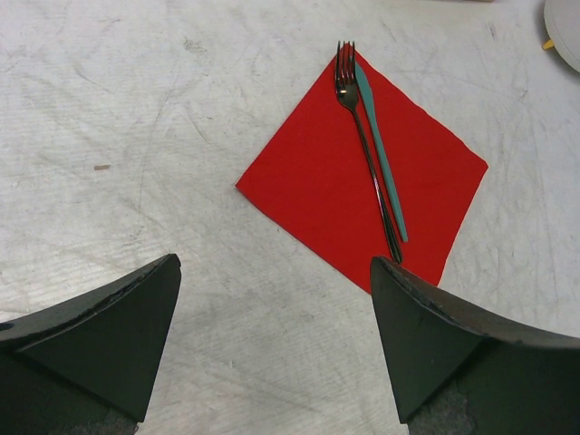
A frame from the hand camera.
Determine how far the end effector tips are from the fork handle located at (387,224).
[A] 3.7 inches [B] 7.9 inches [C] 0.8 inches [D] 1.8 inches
B
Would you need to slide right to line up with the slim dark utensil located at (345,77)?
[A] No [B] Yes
B
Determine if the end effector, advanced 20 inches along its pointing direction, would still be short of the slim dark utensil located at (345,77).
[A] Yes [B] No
B
